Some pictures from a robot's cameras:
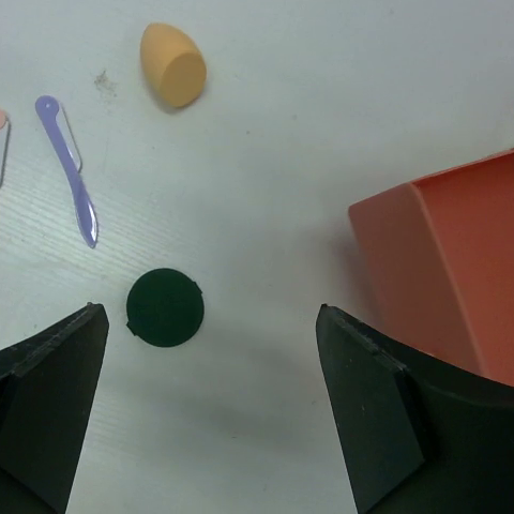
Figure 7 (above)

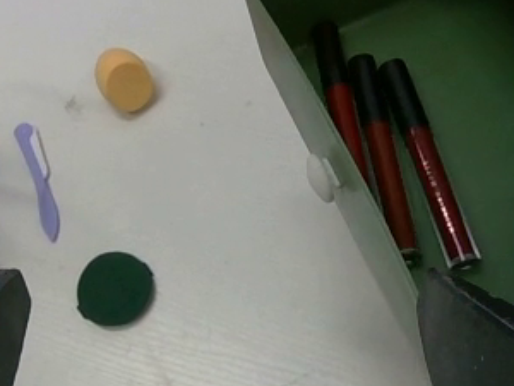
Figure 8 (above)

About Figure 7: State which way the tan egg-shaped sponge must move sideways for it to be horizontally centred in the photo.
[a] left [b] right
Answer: [b]
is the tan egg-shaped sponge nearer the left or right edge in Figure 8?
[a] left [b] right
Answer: [a]
